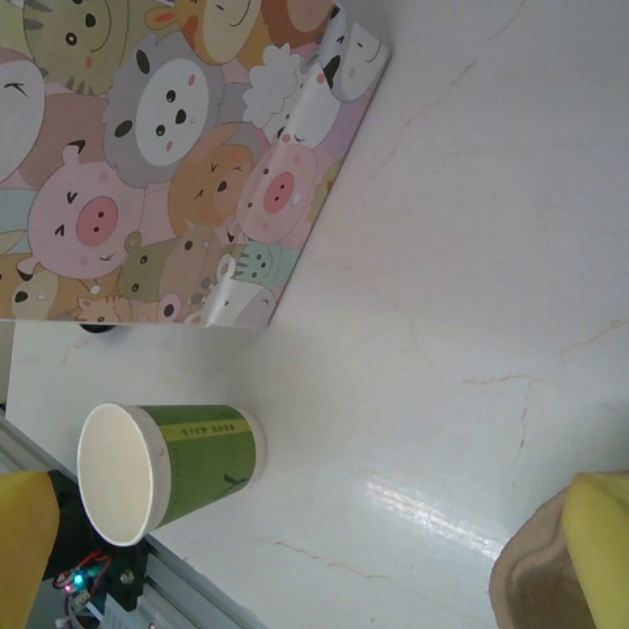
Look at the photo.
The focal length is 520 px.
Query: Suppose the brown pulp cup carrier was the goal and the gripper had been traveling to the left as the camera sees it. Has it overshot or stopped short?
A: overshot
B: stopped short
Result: A
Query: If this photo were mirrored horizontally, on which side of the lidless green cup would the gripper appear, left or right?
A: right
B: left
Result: B
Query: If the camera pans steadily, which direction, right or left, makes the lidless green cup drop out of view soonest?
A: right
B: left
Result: A
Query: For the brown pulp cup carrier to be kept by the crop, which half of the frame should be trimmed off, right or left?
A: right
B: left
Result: B
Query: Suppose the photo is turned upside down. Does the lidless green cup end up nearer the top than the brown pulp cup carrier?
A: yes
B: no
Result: B
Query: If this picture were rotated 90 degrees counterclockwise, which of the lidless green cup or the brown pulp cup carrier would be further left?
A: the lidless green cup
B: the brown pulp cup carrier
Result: A
